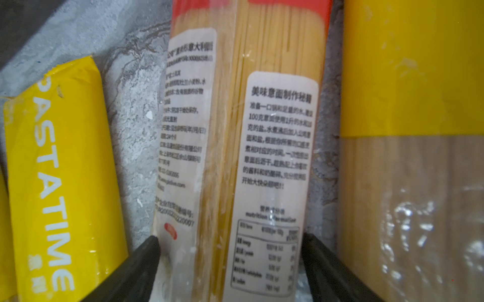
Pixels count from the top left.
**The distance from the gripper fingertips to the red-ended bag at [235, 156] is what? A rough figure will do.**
2 inches

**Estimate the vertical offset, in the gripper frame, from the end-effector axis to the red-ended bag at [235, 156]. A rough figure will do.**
up by 2 inches

